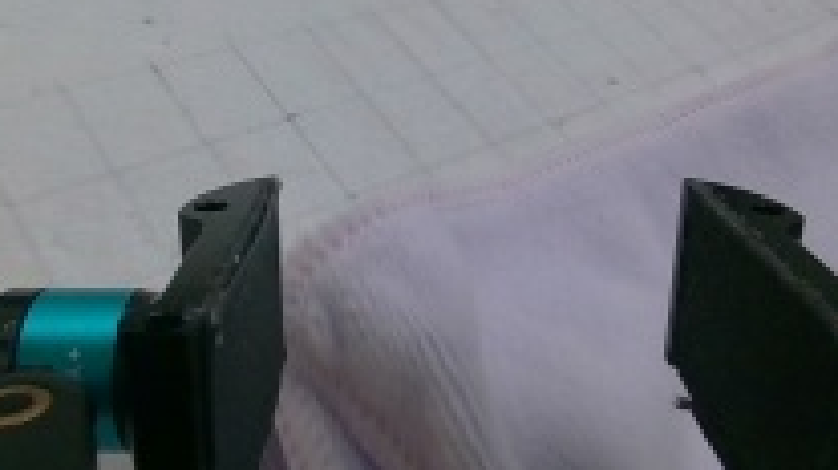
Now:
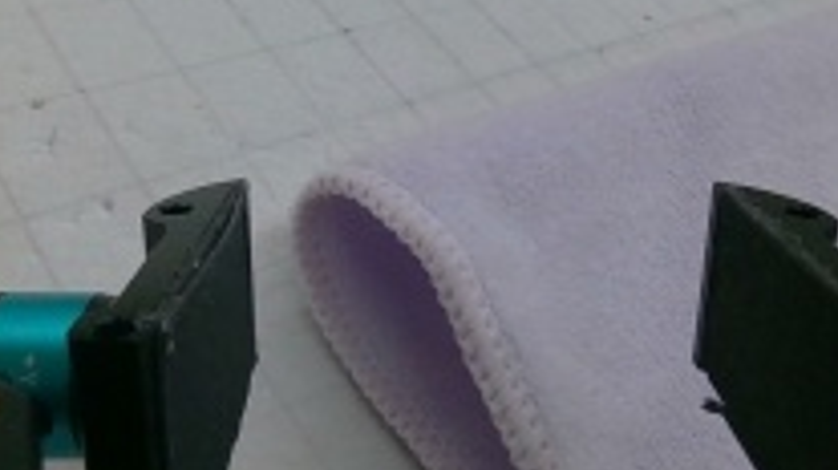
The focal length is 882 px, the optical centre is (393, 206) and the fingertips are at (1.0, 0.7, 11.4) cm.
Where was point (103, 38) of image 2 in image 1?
[35, 140]
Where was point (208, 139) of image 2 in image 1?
[138, 251]
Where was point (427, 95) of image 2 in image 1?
[371, 186]
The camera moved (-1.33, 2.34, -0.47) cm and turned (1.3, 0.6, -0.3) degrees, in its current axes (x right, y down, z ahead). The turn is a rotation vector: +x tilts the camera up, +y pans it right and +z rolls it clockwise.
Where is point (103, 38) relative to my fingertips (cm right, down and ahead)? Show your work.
In image 1: (35, 140)
Lens distortion: small
Without the rotation = (35, 140) rotated by (-1.3, -0.6, 0.3) degrees = (25, 158)
Shift in y = 158 − 38 = 120 px
Pixels from centre = 158 − 206 = -48 px
Depth = (focal length × move down − pixels from centre × move ahead) ÷ shift = (882 × 2.34 − (-48) × (-0.47)) ÷ 120 = (2063.88 − 22.56) ÷ 120 = 2041.32 ÷ 120 = 17.0 cm
Right of the camera = (x − centre x) × depth ÷ focal length = (103 − 393) × 17.0 ÷ 882 = -5.6 cm
Down from the camera = (y − centre y) × depth ÷ focal length = (38 − 206) × 17.0 ÷ 882 = -3.2 cm
From the fingertips = (right, down, depth) − fingertips = (-5.6, -3.2, 17.0) − (1.0, 0.7, 11.4) = (-6.6, -3.9, 5.6) cm
Between the fingers? no
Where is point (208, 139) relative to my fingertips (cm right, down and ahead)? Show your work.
In image 1: (138, 251)
Lens distortion: small
Without the rotation = (138, 251) rotated by (-1.3, -0.6, 0.3) degrees = (127, 270)
Shift in y = 270 − 139 = 131 px
Pixels from centre = 270 − 206 = 64 px
Depth = (focal length × move down − pixels from centre × move ahead) ÷ shift = (882 × 2.34 − 64 × (-0.47)) ÷ 131 = (2063.88 − (-30.08)) ÷ 131 = 2093.96 ÷ 131 = 16.0 cm
Right of the camera = (x − centre x) × depth ÷ focal length = (208 − 393) × 16.0 ÷ 882 = -3.4 cm
Down from the camera = (y − centre y) × depth ÷ focal length = (139 − 206) × 16.0 ÷ 882 = -1.2 cm
From the fingertips = (right, down, depth) − fingertips = (-3.4, -1.2, 16.0) − (1.0, 0.7, 11.4) = (-4.4, -1.9, 4.6) cm
Between the fingers? no
